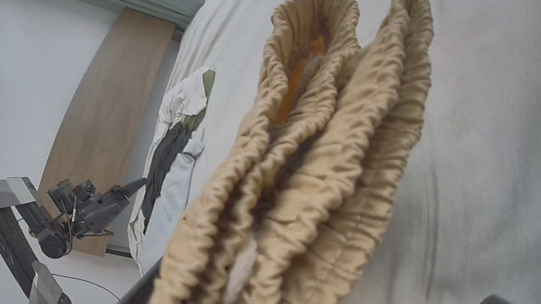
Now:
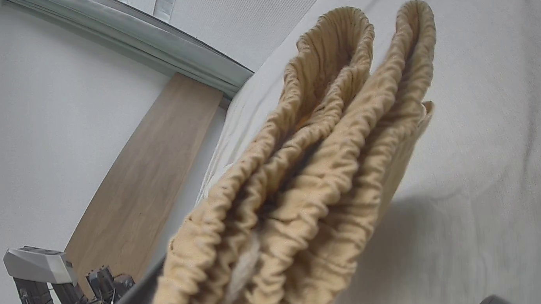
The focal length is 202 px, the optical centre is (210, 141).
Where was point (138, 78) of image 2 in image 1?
[85, 18]
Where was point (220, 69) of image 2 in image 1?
[170, 0]
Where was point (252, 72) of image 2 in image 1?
[202, 0]
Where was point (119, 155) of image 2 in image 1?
[74, 96]
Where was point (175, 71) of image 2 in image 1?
[124, 6]
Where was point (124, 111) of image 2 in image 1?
[74, 52]
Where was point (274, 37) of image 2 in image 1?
out of view
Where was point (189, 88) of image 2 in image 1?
[140, 22]
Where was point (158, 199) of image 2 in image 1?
[118, 133]
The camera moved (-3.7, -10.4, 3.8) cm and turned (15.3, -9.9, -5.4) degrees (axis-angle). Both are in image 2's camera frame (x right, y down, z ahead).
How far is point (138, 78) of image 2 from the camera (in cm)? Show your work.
Match in image 1: (85, 18)
Lens distortion: too large to triangulate
Estimated depth ≈ 134.1 cm
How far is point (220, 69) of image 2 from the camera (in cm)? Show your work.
Match in image 1: (170, 0)
Lens distortion: too large to triangulate
Estimated depth ≈ 130.2 cm
